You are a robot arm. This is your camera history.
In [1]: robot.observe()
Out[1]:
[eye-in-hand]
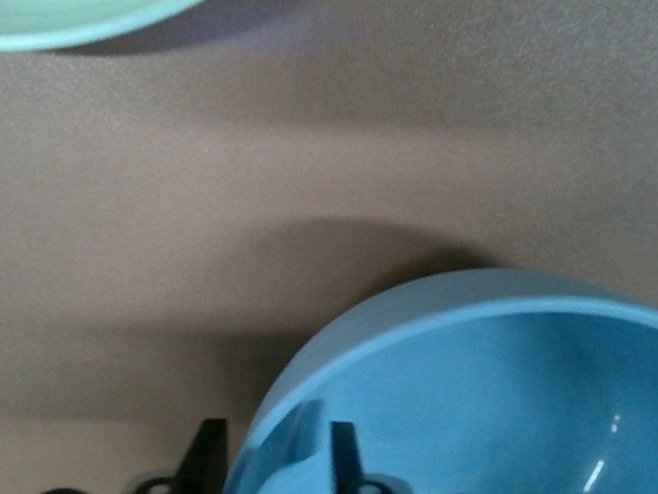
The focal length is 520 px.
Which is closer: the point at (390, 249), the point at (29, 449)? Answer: The point at (390, 249) is in front.
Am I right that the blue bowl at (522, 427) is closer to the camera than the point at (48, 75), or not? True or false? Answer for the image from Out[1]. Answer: false
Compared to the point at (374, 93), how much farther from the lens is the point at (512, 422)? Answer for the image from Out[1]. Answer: 0.028 m farther.
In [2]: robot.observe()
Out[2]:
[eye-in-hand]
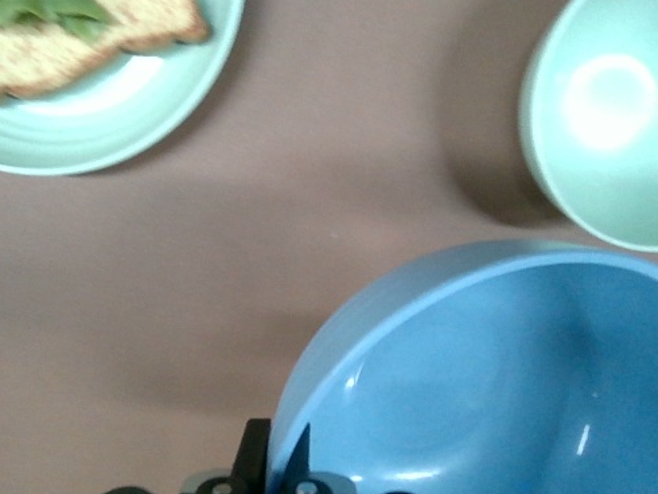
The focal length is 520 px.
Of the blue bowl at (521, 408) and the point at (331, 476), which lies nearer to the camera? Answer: It looks like the point at (331, 476) is nearer.
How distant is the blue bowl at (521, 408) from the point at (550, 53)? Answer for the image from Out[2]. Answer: They're about 0.146 m apart.
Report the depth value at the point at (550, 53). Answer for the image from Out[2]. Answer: Somewhere near 0.224 m.
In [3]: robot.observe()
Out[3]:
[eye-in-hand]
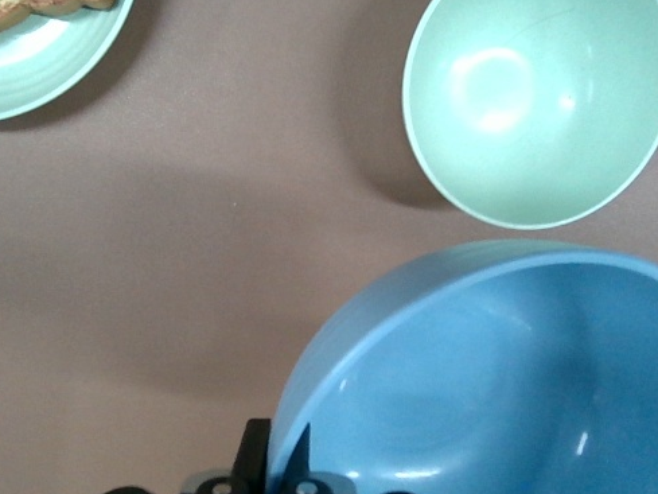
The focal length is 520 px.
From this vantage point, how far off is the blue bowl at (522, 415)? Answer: I'd say 0.185 m.
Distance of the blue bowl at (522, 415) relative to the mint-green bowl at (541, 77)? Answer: 0.200 m or so.
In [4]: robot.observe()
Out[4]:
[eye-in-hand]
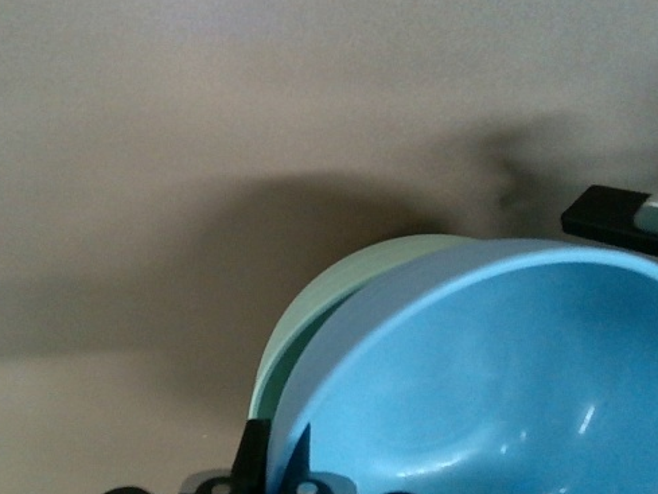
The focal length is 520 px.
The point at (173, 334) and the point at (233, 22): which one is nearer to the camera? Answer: The point at (233, 22) is nearer.
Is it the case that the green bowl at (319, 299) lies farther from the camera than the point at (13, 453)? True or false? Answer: false
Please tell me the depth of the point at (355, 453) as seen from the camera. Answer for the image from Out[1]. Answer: Roughly 0.138 m.
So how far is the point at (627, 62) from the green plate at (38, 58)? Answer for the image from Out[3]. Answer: Estimated: 0.305 m.
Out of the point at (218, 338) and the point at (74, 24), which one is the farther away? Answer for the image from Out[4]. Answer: The point at (218, 338) is further.
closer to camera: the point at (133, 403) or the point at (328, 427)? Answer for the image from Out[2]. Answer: It's the point at (328, 427).
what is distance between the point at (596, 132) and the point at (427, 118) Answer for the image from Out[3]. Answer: Close to 0.093 m.
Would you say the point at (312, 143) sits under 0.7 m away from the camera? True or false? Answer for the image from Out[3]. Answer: true
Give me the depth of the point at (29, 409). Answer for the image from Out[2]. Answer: Close to 0.298 m.
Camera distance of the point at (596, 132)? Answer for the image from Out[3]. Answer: About 0.290 m from the camera.
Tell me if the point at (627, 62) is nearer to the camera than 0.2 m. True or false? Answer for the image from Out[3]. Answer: false
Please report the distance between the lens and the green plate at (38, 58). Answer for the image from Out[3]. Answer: About 0.272 m from the camera.
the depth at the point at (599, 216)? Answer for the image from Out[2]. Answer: It's about 0.264 m away.
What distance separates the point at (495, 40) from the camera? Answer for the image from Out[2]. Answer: Approximately 0.279 m.
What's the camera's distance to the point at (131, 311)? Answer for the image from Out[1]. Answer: The camera is 0.158 m from the point at (131, 311).
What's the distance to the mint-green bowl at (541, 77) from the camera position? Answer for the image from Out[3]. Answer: It's roughly 0.301 m from the lens.
